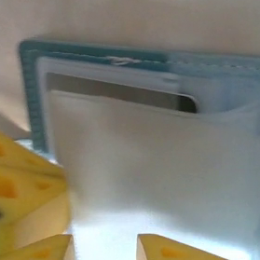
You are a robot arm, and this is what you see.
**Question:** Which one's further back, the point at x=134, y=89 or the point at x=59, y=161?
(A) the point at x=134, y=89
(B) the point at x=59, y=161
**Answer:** (B)

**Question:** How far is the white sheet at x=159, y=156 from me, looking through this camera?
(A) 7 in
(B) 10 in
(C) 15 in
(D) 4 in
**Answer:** (D)

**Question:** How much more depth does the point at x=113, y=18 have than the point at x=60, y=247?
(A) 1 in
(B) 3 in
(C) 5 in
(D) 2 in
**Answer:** (A)

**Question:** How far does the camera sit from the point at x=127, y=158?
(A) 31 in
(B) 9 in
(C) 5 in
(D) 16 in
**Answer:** (C)

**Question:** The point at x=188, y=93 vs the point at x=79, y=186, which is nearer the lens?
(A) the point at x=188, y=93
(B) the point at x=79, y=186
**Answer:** (A)

